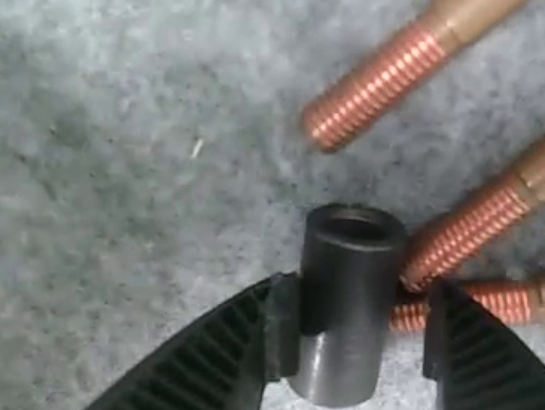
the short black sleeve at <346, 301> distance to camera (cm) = 11.4
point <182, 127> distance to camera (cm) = 12.3
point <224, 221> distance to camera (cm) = 13.0
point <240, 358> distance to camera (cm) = 10.6
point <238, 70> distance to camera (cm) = 11.7
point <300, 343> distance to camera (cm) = 12.1
